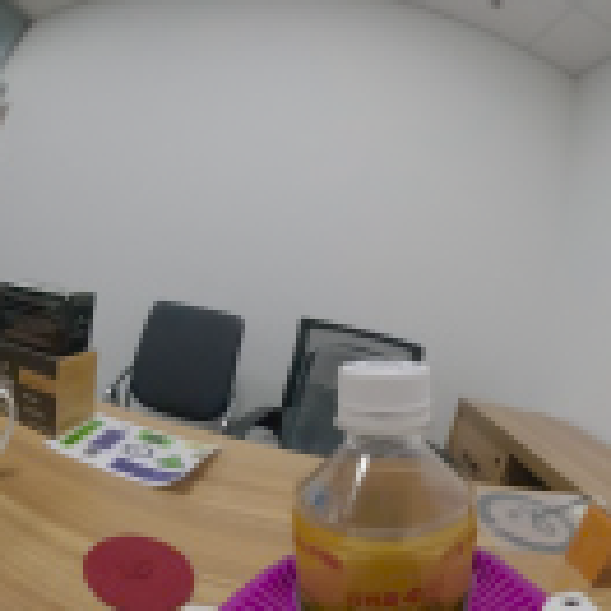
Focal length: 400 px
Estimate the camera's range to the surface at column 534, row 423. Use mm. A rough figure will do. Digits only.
1097
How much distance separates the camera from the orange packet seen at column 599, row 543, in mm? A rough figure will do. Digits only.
279
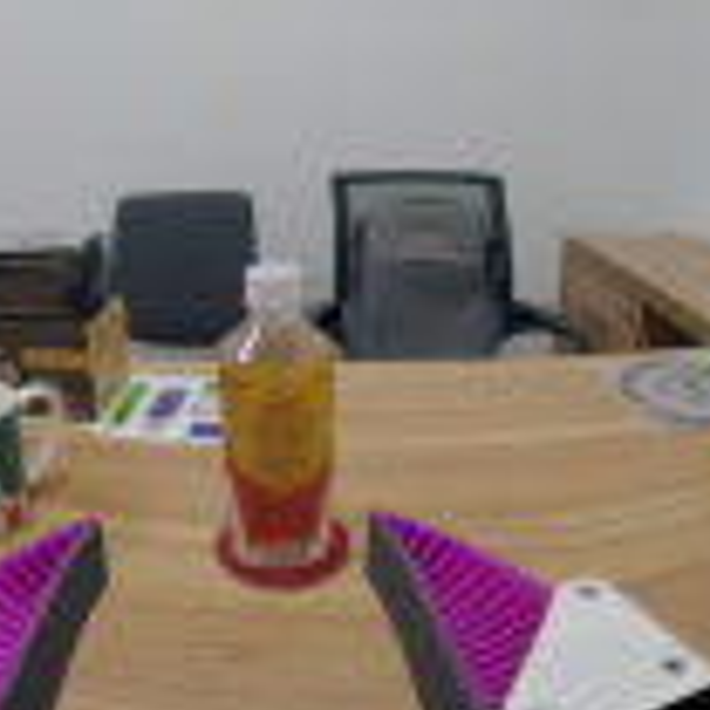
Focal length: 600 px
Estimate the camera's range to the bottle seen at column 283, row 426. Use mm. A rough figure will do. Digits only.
290
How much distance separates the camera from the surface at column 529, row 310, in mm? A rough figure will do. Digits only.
1299
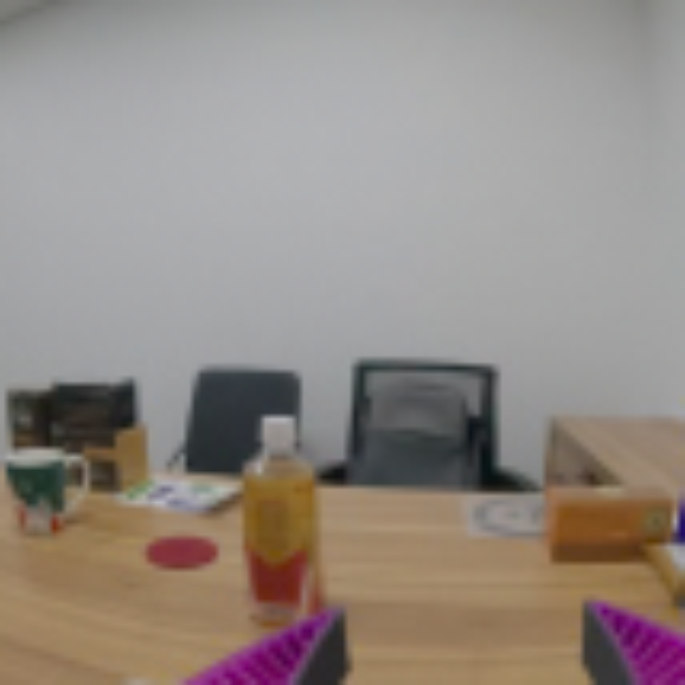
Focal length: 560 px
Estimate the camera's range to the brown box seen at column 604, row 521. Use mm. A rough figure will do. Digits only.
566
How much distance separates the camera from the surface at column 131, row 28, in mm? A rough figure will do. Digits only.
1979
